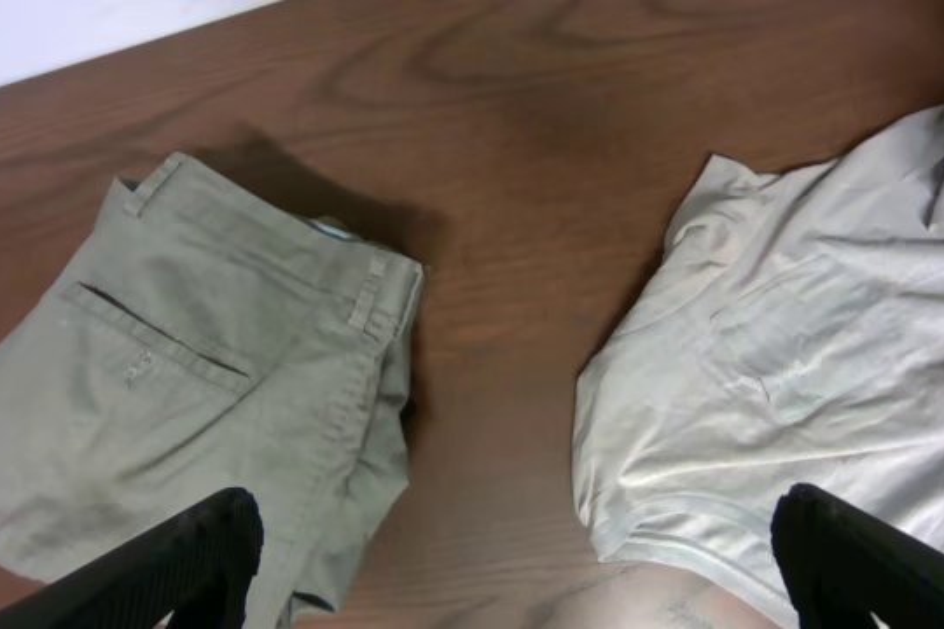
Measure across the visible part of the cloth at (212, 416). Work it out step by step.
True span ~ 25.6 cm
Endpoints: (19, 327), (394, 500)
Span in pixels = sqrt((394 - 19)**2 + (500 - 327)**2) = 413 px
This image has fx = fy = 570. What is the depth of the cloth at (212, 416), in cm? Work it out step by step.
Depth = focal length * true span / span in pixels = 570 * 25.6 / 413 = 35.3 cm
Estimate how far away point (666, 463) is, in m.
0.420
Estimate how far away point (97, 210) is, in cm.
50.5
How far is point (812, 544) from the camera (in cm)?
8.5
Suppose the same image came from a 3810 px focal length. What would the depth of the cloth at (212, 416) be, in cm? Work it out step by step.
Depth = focal length * true span / span in pixels = 3810 * 25.6 / 413 = 236.2 cm
